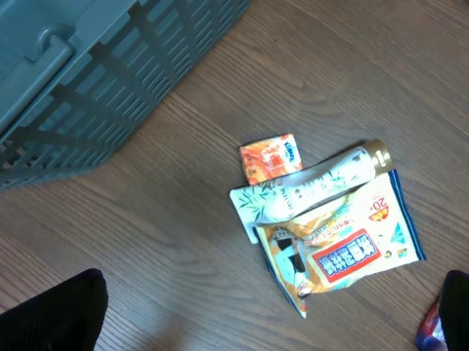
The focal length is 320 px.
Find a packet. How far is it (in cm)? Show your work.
Position in the image: (351, 239)
Endpoints: (272, 275), (409, 217)
Size in the image = sqrt((409 - 272)^2 + (275 - 217)^2) = 149 px
Real size ≈ 20.1 cm
Depth = focal length * real size / size in the image = 320 * 20.1 / 149 = 43.2 cm
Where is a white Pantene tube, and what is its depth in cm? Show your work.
Position in the image: (275, 200)
Endpoints: (240, 218), (384, 146)
Size in the image = sqrt((384 - 240)^2 + (218 - 146)^2) = 161 px
Real size ≈ 21.2 cm
Depth = focal length * real size / size in the image = 320 * 21.2 / 161 = 42.1 cm
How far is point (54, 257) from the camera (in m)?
0.417
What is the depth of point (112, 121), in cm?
32.5
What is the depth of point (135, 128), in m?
0.407
